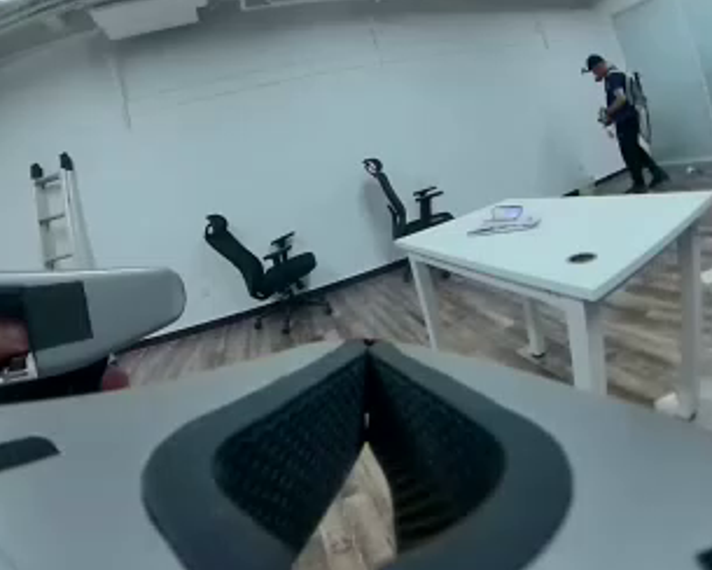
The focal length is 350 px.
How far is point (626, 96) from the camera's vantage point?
264.8cm

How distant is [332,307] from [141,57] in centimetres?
290.3

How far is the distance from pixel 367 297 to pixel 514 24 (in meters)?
3.708

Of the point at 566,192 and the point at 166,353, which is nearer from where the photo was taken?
the point at 166,353

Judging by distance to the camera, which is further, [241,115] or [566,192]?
[566,192]

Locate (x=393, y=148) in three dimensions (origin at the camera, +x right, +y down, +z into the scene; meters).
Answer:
(0.369, -1.321, 3.255)

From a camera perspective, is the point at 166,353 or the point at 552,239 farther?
the point at 166,353

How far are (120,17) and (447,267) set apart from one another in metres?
3.073

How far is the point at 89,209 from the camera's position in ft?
9.048

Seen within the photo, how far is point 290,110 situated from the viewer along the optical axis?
116.49 inches

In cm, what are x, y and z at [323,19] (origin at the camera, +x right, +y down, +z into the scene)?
(-35.6, -257.6, 281.4)

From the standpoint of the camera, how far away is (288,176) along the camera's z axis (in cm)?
309.2

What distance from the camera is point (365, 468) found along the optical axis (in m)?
1.348

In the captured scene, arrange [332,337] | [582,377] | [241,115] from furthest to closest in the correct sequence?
[241,115]
[332,337]
[582,377]

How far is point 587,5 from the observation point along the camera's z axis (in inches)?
135.43

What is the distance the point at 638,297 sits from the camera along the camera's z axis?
163.3 centimetres

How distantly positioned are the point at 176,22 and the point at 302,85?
1.311 m

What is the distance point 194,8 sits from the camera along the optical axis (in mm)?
2180

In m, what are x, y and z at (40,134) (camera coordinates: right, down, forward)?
(-3.001, -1.171, 2.480)

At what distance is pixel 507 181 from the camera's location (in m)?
3.620

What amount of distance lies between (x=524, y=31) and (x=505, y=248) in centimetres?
418.6

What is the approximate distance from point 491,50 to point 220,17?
119.50 inches

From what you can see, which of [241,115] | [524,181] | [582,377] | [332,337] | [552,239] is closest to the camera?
[582,377]
